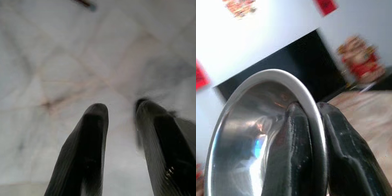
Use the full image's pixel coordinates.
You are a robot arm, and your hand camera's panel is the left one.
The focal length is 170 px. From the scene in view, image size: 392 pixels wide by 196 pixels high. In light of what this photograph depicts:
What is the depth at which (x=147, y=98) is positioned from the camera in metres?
0.625

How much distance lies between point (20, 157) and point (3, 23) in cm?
65.1

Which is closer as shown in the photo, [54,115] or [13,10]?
[54,115]

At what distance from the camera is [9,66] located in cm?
83.9

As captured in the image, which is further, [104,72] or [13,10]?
[13,10]

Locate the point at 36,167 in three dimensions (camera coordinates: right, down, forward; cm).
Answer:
(-26.1, 29.7, 73.2)

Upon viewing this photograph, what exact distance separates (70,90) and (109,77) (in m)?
0.166

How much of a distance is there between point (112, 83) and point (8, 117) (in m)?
0.514

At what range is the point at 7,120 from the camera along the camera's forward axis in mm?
798

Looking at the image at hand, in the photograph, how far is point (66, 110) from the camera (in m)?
0.688

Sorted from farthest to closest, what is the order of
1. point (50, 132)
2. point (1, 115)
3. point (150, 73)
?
point (1, 115)
point (50, 132)
point (150, 73)

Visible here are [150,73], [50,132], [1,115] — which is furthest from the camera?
[1,115]

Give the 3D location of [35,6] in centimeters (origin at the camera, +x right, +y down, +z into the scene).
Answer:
(-30.2, -44.5, 83.5)

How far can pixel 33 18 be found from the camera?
2.735 feet

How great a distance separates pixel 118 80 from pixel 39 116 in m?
0.364

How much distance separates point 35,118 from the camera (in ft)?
2.408

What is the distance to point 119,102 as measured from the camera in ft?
2.119

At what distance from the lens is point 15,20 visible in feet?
2.795

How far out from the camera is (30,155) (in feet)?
2.427

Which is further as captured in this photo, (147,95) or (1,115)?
(1,115)

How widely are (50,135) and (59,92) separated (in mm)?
184

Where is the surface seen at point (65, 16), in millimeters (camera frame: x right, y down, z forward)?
(-150, -374, 780)

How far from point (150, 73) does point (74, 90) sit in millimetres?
304
